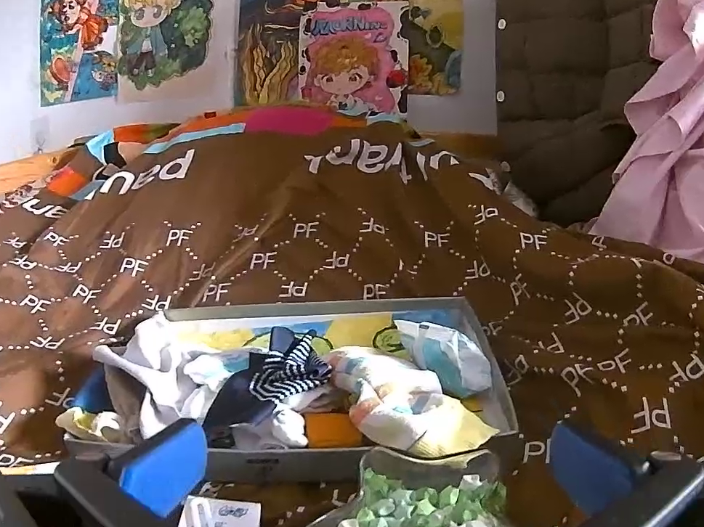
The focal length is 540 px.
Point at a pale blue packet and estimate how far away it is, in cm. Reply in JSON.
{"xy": [449, 350], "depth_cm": 43.3}
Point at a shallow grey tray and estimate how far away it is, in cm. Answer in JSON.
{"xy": [293, 462], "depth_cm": 35.8}
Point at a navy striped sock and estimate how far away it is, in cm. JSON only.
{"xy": [293, 374], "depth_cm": 39.6}
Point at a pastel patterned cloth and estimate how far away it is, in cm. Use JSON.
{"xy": [407, 406], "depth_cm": 36.0}
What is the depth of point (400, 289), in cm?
63.2
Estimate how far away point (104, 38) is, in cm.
111.6
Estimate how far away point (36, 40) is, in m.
1.106
